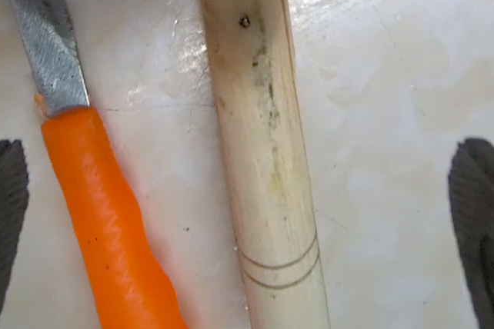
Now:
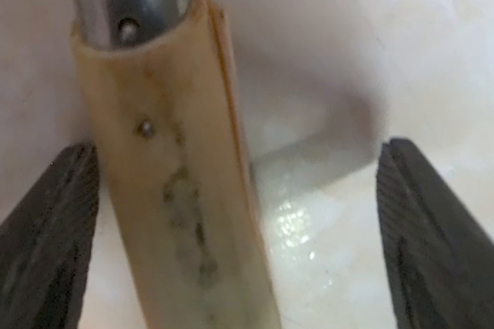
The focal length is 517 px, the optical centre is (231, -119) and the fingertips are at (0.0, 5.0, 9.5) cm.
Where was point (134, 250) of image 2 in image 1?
[230, 104]
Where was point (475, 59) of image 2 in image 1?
[425, 7]
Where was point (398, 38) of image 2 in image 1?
out of view
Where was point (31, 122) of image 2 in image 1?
[155, 45]
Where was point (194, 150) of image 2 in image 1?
[270, 36]
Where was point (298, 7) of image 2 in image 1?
out of view
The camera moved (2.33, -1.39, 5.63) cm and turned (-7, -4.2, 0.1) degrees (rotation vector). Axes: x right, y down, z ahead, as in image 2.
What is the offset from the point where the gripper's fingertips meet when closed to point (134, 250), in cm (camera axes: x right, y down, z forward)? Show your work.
Same point in image 1: (230, 104)
Lens distortion: small
With the camera's turn undone = (230, 104) rotated by (7, 4.2, -0.1) degrees = (268, 33)
Disparity in y = 33 - 250 = -217 px
Pixels from centre = 33 - (-119) = 152 px
Depth = (focal length * move down - pixels from centre * move ahead) / disparity = (517 * (-1.39) - 152 * 5.63) / (-217) = (-718.63 - 855.76) / (-217) = -1574.39 / (-217) = 7.3 cm
Right of the camera ~ -1.4 cm
Down from the camera ~ 4.9 cm
Offset = (right, down, depth) - fingertips = (-1.4, 4.9, 7.3) - (0.0, 5.0, 9.5) = (-1.4, -0.1, -2.2) cm
Between the fingers? maybe
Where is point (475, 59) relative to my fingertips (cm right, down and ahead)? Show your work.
Same point in image 1: (425, 7)
Lens distortion: small
With the camera's turn undone = (425, 7) rotated by (7, 4.2, -0.1) degrees = (465, -56)
Disparity in y = -56 - 59 = -115 px
Pixels from centre = -56 - (-119) = 63 px
Depth = (focal length * move down - pixels from centre * move ahead) / disparity = (517 * (-1.39) - 63 * 5.63) / (-115) = (-718.63 - 354.69) / (-115) = -1073.32 / (-115) = 9.3 cm
Right of the camera ~ 4.4 cm
Down from the camera ~ 3.0 cm
Offset = (right, down, depth) - fingertips = (4.4, 3.0, 9.3) - (0.0, 5.0, 9.5) = (4.4, -2.0, -0.2) cm
Between the fingers? no
